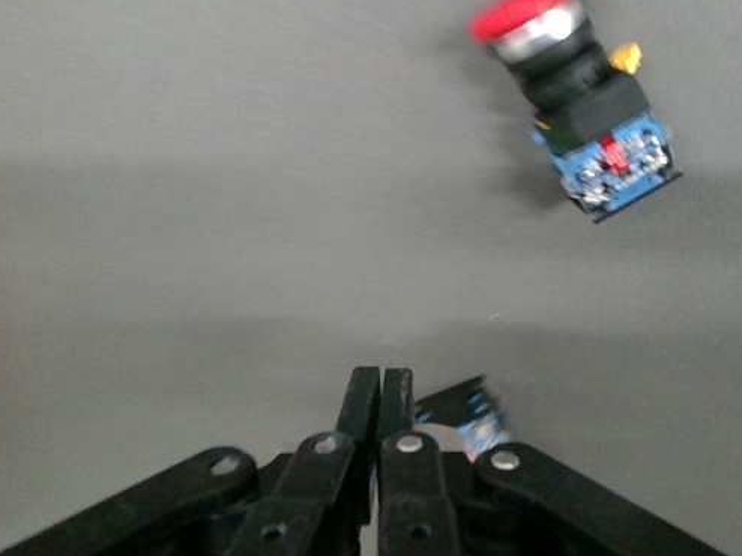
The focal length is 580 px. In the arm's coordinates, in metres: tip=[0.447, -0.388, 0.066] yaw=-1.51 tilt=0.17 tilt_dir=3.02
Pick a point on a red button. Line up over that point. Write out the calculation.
Red button: at (573, 98)
Going straight down, the gripper lands at: (398, 321)
Gap right in the image ≈ 0.058 m
Gap up in the image ≈ 0.089 m
Image right, in the arm's axes = (cos(yaw), sin(yaw)) = (cos(-1.51), sin(-1.51)) = (0.061, -0.998)
Image up, in the arm's axes = (-sin(yaw), cos(yaw)) = (0.998, 0.061)
Move = gap right × image right + gap up × image up = 0.058 × (0.061, -0.998) + 0.089 × (0.998, 0.061) = (0.092, -0.052) m
Target = tip + move = (0.447, -0.388) + (0.092, -0.052) = (0.539, -0.440) m
Length of the move = √(0.092² + (-0.052)²) = 0.106 m
Lined up before moving (within 0.02 m)? 0.106 ≥ 0.02, so no
